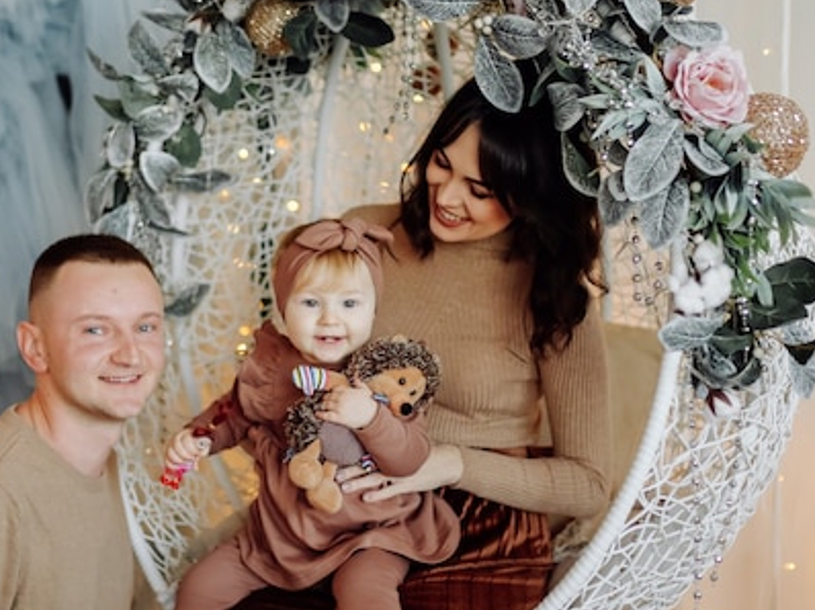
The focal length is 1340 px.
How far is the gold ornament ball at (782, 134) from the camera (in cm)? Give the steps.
Edges: (759, 92), (793, 173)
Actual size: about 11.7 cm
Apparent size = sqrt((793 - 759)^2 + (173 - 92)^2) = 88 px
Depth = focal length * actual size / apparent size = 1340 * 11.7 / 88 = 178.2 cm
